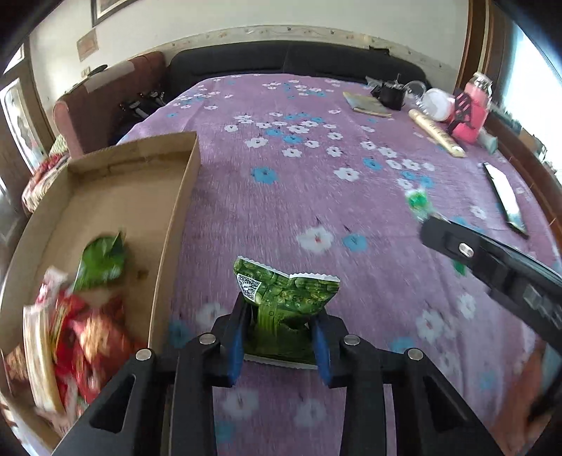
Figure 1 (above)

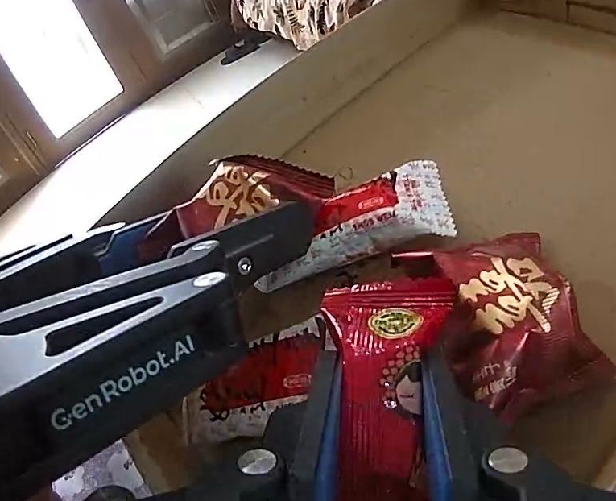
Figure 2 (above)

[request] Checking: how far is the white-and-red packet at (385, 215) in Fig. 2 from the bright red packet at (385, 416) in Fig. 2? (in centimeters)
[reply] 7.4
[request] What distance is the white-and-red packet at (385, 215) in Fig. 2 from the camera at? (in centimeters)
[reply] 16.0
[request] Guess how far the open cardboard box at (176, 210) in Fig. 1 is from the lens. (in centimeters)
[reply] 13.2
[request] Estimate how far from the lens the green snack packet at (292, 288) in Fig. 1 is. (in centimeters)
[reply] 9.8
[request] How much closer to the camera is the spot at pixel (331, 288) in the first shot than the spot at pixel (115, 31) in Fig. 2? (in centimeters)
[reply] 247.3
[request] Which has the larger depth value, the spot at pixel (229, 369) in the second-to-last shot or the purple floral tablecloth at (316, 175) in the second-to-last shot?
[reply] purple floral tablecloth at (316, 175) in the second-to-last shot
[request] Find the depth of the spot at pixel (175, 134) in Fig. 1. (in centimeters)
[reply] 18.6
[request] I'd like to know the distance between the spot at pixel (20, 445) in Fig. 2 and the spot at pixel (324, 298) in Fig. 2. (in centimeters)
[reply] 8.6
